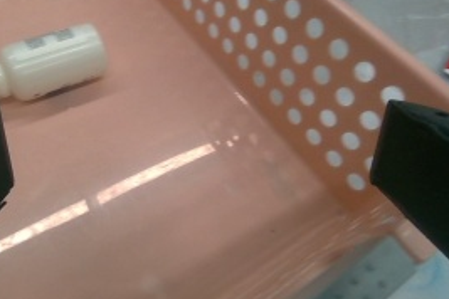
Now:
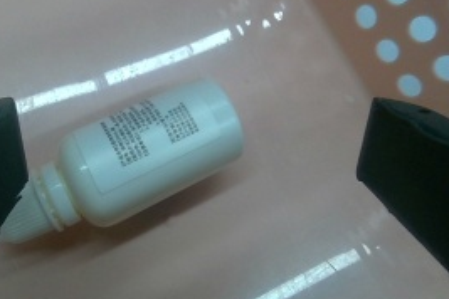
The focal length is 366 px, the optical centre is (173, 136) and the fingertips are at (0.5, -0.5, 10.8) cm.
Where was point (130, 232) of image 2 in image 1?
[43, 115]
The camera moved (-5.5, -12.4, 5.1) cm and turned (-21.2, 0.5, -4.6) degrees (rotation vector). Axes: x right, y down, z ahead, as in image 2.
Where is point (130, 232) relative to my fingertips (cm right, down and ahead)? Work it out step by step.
In image 1: (43, 115)
Lens distortion: small
Corrected for the turn = (43, 115) rotated by (21.2, -0.5, 4.6) degrees = (34, -43)
Shift in y = -43 - 232 = -275 px
Pixels from centre = -43 - 136 = -179 px
Depth = (focal length * move down - pixels from centre * move ahead) / shift = (366 * (-12.4) - (-179) * 5.1) / (-275) = (-4538.4 - (-912.9)) / (-275) = -3625.5 / (-275) = 13.2 cm
Right of the camera = (x - centre x) * depth / focal length = (130 - 173) * 13.2 / 366 = -1.6 cm
Down from the camera = (y - centre y) * depth / focal length = (232 - 136) * 13.2 / 366 = 3.5 cm
Offset = (right, down, depth) - fingertips = (-1.6, 3.5, 13.2) - (0.5, -0.5, 10.8) = (-2.1, 4.0, 2.4) cm
Would the fingertips close on that exact spot? no
